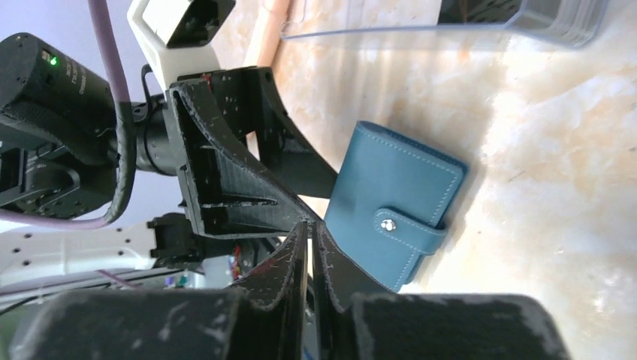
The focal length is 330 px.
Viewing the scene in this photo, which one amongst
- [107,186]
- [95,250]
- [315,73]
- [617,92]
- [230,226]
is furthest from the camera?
[95,250]

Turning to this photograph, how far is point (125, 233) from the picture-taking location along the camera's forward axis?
0.476 meters

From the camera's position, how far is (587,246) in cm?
14.8

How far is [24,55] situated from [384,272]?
0.260m

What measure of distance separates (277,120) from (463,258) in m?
0.160

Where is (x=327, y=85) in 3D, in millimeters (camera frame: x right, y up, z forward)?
(9, 96, 322)

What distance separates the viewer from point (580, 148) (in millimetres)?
148

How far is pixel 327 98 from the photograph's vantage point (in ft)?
1.062

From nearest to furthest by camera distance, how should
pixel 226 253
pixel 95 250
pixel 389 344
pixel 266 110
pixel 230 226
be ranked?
pixel 389 344, pixel 230 226, pixel 266 110, pixel 95 250, pixel 226 253

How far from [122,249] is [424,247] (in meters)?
0.439

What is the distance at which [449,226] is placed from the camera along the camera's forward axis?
0.683 ft

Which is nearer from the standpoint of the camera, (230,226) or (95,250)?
(230,226)

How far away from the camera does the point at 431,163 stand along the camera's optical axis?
0.632ft

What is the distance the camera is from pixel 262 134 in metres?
0.255

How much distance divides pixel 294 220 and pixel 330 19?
0.689 feet

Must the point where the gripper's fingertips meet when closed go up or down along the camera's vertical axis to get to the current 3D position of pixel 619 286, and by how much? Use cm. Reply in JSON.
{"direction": "down", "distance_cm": 2.5}

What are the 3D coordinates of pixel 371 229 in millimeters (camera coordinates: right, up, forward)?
(37, -33, 227)

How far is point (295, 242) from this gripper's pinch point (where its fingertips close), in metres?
0.038

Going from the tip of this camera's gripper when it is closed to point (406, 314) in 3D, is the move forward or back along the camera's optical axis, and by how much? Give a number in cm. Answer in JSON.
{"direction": "back", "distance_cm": 11.7}

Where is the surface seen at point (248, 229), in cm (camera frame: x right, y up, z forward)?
(-4.7, -3.1, 21.6)

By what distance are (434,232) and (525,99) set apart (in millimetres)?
89

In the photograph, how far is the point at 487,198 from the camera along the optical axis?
18.8 cm

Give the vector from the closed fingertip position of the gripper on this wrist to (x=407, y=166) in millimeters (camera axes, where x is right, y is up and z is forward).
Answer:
(59, 30, 52)

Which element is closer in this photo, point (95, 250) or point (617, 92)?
point (617, 92)

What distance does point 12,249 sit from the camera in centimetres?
39.3

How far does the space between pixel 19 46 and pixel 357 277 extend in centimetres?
23.6

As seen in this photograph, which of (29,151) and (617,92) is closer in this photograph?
(617,92)
